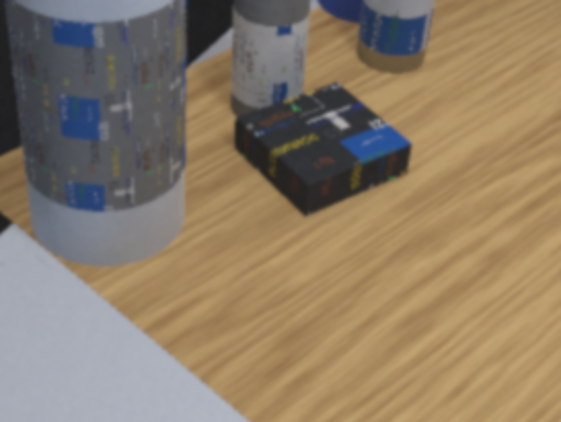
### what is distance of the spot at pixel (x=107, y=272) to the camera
60.1 centimetres

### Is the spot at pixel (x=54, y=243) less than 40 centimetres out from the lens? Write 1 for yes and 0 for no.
0

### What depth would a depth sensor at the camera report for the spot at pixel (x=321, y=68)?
76.7 centimetres

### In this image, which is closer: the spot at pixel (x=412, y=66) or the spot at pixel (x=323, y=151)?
the spot at pixel (x=323, y=151)

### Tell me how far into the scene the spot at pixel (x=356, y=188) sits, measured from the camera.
65.8 centimetres

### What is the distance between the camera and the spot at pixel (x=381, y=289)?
60.4 centimetres

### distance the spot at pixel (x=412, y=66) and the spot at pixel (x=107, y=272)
28.6 centimetres

